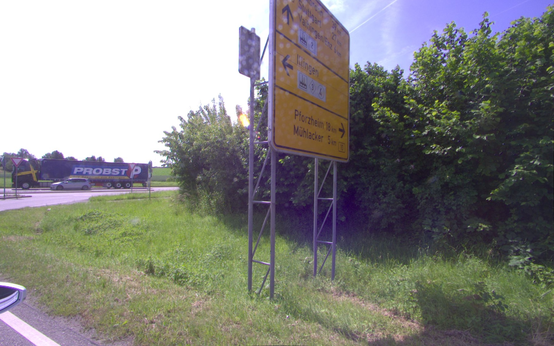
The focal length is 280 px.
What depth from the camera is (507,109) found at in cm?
524

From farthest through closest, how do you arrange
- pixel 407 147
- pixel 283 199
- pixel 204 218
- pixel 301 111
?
pixel 204 218, pixel 283 199, pixel 407 147, pixel 301 111

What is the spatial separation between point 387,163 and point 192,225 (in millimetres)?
6384

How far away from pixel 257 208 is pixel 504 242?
758 centimetres

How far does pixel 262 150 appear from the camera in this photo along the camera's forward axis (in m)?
8.59

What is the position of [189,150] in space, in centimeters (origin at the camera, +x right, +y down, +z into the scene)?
(-424, -128, 1366)

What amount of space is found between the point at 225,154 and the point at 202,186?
3366 mm

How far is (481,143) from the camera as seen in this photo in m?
5.93

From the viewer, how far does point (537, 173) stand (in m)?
5.10

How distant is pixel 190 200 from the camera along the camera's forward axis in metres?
12.8

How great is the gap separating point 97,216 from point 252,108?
1014 centimetres

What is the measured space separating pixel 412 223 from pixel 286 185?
3715 mm

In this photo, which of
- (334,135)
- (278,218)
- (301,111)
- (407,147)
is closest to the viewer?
(301,111)

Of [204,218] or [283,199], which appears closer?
[283,199]

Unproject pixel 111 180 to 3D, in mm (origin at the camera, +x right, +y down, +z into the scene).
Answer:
(-25463, 385, 43494)

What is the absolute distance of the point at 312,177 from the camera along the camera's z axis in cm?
734

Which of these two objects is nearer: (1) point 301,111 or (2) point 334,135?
(1) point 301,111

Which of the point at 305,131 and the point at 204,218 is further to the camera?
the point at 204,218

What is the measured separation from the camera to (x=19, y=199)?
2101cm

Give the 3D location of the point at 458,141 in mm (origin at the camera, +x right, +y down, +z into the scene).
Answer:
(4106, -813, 6423)

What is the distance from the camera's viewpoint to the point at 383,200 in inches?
298

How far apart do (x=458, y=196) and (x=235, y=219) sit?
6783 millimetres

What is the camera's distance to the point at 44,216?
1199 centimetres
